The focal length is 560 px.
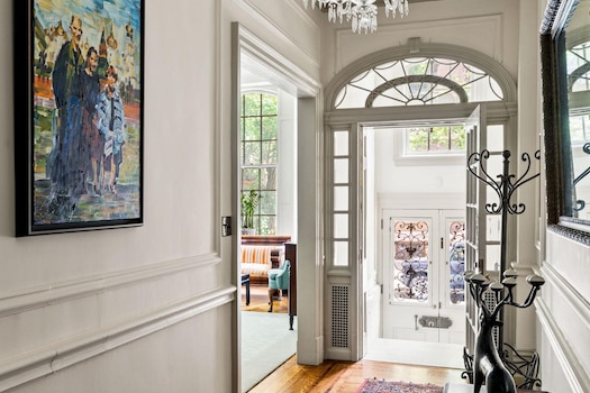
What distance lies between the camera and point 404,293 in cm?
853

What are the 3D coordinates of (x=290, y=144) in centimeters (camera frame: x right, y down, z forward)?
(-7, -79, 852)

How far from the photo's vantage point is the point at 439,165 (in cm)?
810

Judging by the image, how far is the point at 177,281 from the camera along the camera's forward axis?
2.56 metres

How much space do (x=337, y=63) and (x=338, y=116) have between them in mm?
453

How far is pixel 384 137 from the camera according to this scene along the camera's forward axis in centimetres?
829

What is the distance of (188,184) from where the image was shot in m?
2.68

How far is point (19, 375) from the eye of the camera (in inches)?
63.8

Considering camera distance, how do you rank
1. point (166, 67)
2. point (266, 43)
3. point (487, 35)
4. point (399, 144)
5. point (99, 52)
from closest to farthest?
point (99, 52)
point (166, 67)
point (266, 43)
point (487, 35)
point (399, 144)

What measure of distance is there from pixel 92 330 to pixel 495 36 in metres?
3.82

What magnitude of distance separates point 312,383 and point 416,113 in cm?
233

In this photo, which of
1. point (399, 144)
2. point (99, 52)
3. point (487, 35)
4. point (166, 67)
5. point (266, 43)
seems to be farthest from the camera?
point (399, 144)

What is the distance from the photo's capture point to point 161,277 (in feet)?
7.94

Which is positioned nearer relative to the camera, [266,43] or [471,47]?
[266,43]

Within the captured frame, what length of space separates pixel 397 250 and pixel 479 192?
420 centimetres

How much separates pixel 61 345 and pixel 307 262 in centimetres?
314

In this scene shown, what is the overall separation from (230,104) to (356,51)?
201 cm

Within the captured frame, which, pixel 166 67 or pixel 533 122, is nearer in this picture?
pixel 166 67

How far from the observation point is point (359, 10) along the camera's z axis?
10.4 ft

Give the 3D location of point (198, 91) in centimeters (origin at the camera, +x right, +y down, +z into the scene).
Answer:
(-48, -52, 279)

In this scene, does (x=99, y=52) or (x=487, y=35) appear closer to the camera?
(x=99, y=52)

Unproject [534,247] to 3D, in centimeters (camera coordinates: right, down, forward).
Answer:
(177, 38, 420)

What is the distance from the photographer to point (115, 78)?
2.08 metres
